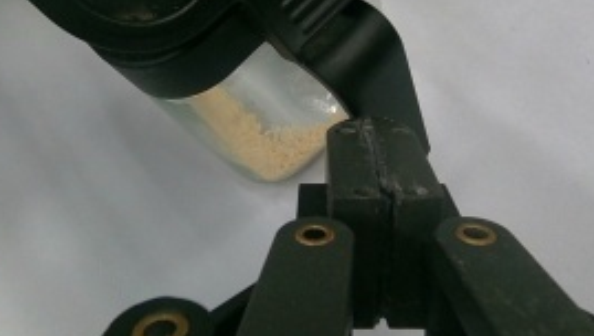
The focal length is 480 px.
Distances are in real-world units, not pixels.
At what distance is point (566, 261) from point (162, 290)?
12.9cm

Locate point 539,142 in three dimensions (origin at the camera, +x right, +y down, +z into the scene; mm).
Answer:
(77, -8, 147)

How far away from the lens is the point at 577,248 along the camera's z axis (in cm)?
13.4

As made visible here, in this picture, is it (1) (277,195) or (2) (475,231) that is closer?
(2) (475,231)

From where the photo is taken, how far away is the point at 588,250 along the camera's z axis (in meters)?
0.133

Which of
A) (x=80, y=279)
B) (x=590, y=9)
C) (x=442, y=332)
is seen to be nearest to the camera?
(x=442, y=332)

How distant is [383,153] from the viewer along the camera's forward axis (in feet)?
0.279

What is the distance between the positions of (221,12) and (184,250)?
0.338 feet

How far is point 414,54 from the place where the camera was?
172mm

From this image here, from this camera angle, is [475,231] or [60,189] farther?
[60,189]

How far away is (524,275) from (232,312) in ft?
0.122

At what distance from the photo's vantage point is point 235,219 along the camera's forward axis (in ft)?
0.564

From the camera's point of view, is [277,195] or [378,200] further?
[277,195]

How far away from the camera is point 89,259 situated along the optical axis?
0.185 metres

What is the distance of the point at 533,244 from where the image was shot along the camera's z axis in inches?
5.44

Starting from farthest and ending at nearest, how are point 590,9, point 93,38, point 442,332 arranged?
point 590,9
point 93,38
point 442,332

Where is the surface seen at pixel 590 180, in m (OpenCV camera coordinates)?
(0.088, 0.004, 0.139)

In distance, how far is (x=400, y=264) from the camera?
7.6cm

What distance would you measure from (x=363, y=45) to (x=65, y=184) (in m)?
0.149

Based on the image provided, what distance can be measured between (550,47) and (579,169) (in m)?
0.045

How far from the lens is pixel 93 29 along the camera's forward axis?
0.089 meters

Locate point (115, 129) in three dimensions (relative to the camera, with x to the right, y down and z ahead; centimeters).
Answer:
(-7.5, -1.6, 20.3)

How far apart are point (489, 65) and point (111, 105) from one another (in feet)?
0.504
